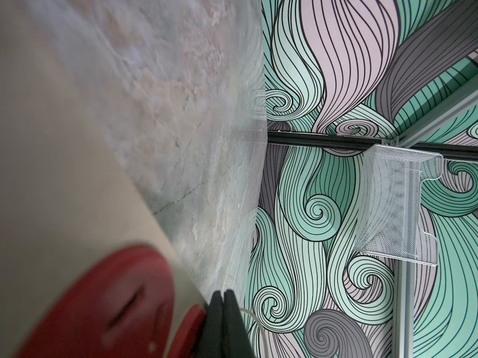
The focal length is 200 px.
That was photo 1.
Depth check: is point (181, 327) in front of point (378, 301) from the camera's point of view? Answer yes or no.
Yes.
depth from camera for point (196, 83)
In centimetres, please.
10.8 centimetres.
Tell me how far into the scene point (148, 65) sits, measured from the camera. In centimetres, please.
7.0 centimetres.
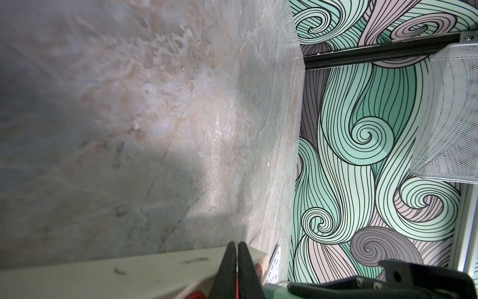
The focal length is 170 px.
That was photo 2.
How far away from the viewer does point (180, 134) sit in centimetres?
9.3 centimetres.
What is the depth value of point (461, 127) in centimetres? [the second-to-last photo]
53.1 centimetres.
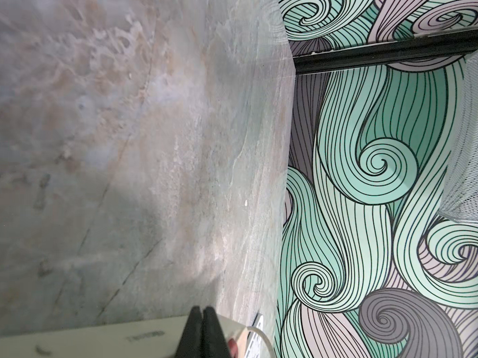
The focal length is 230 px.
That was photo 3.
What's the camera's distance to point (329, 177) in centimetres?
58.9 centimetres.
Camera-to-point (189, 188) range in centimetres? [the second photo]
10.3 centimetres.
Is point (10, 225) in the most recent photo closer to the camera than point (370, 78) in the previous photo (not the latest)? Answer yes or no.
Yes.
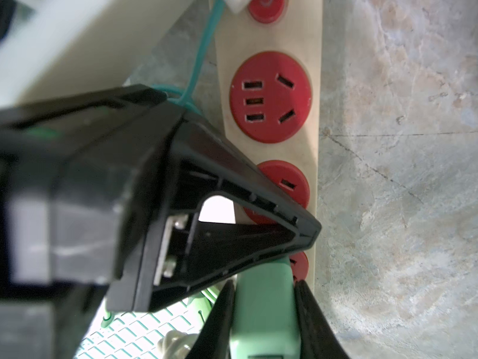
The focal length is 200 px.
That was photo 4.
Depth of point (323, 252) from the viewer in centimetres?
14.8 centimetres.
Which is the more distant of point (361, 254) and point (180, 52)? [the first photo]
Point (361, 254).
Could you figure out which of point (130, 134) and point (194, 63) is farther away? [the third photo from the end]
Point (194, 63).
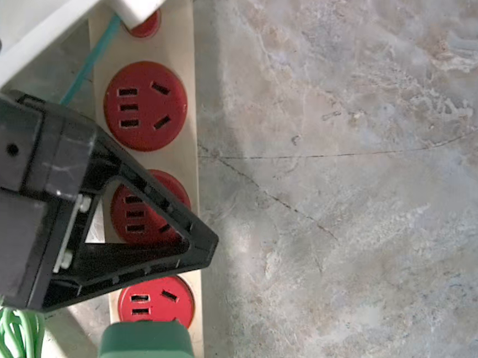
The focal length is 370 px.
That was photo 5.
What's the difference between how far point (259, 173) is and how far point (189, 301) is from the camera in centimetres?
3.3 centimetres.
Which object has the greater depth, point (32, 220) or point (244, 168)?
Point (244, 168).
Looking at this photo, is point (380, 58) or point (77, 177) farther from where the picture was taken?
Point (380, 58).
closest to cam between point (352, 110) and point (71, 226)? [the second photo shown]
Point (71, 226).
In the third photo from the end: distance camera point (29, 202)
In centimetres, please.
5.5 centimetres.
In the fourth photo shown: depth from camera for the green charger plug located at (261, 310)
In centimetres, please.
7.7 centimetres.
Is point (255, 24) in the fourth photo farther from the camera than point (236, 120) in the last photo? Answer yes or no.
No.
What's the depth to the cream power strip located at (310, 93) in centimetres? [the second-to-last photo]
8.8 centimetres.
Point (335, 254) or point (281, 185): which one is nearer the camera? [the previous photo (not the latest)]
Point (281, 185).
